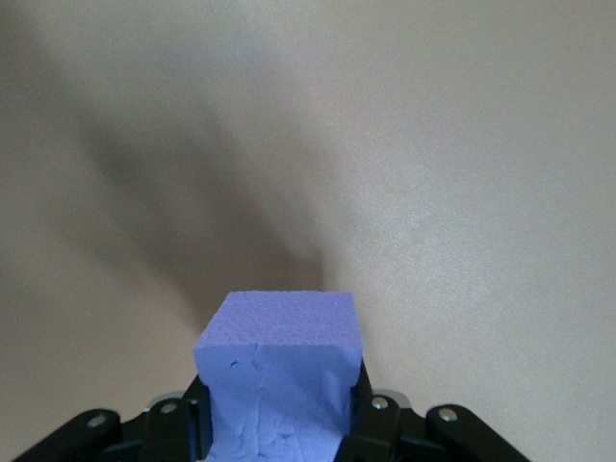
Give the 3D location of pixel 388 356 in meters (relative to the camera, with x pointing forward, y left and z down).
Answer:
(0.220, -0.046, 0.074)

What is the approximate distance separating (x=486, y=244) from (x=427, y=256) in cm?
3.3

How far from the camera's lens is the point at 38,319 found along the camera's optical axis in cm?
22.1

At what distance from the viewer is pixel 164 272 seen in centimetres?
21.5

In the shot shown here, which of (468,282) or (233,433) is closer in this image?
(233,433)

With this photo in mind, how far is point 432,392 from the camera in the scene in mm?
223

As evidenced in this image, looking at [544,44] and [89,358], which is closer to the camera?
[544,44]

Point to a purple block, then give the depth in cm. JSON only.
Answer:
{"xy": [280, 351], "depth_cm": 12.1}

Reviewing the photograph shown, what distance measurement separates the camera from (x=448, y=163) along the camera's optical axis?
0.664ft

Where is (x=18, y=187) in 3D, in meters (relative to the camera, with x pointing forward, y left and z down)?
(0.209, 0.165, -0.026)

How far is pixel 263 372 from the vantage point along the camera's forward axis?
12.3cm

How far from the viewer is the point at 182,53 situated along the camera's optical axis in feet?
0.645

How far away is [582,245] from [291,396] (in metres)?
0.186

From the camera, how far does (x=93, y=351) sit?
22.4cm

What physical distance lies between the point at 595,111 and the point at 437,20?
0.097m

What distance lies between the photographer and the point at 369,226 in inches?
8.22

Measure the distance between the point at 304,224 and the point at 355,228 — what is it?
0.029 m

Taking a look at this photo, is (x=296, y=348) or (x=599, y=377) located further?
(x=599, y=377)
